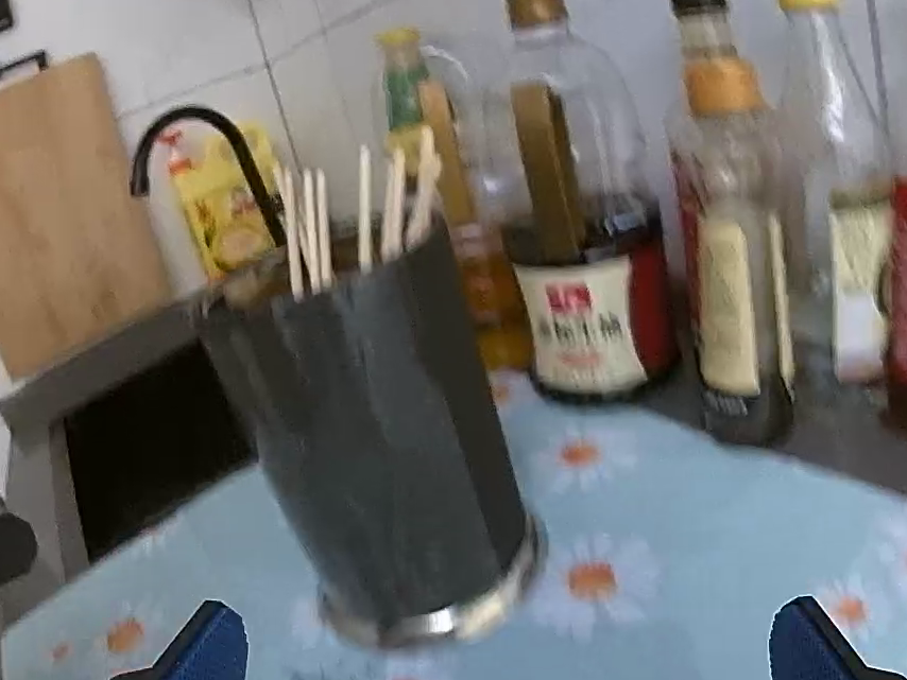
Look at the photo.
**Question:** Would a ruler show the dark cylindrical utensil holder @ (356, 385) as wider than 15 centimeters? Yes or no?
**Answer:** no

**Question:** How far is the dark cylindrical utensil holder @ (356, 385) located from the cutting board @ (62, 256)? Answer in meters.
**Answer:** Somewhere around 0.713 meters.

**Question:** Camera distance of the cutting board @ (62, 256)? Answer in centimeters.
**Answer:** Maybe 68.0 centimeters.

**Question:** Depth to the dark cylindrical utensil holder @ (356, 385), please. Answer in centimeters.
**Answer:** I'd say 22.1 centimeters.

